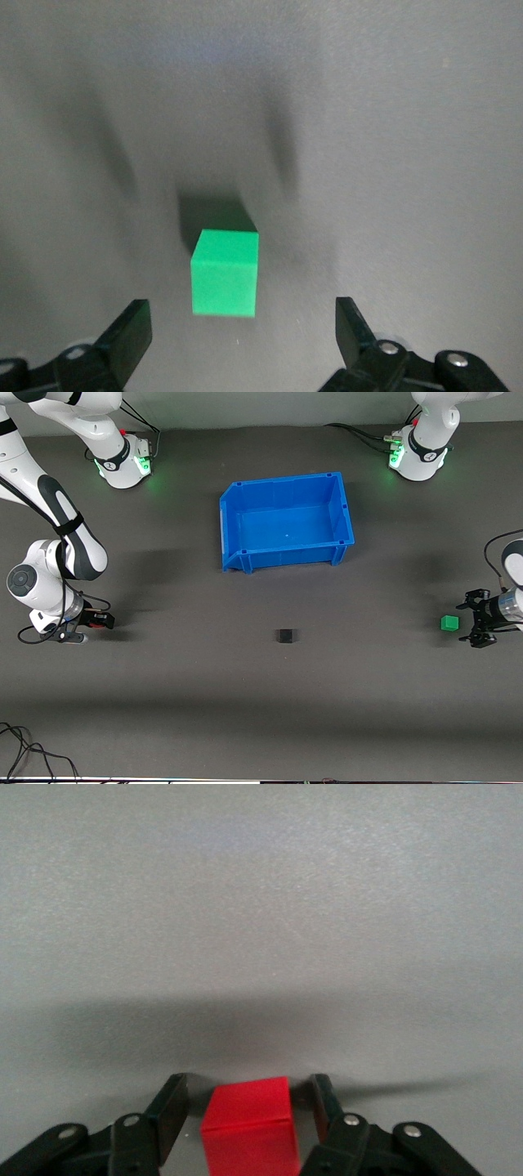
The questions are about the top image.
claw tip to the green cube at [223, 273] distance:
2.6 centimeters
